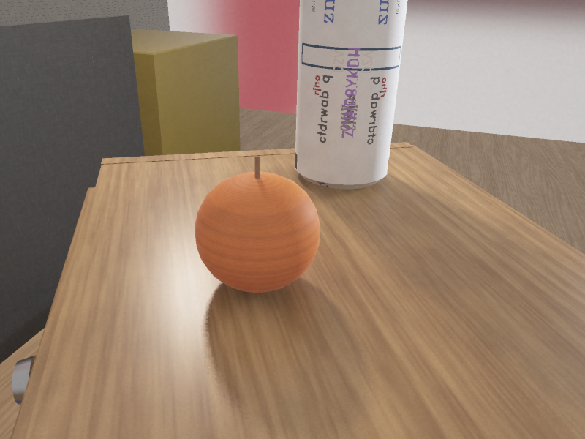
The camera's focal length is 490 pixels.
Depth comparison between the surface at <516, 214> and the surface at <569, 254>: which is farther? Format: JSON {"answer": "surface at <516, 214>"}
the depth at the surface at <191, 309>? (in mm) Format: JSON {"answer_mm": 224}
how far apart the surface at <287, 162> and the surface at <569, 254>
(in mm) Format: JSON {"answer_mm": 219}
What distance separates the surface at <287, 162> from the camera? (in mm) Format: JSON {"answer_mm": 411}
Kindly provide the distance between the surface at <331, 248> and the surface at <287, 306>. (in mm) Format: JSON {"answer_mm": 62}
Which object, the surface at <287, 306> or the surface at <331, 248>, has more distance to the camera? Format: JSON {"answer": "surface at <331, 248>"}
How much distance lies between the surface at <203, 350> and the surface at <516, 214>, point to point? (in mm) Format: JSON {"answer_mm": 234}
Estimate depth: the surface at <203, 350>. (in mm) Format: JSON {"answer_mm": 199}
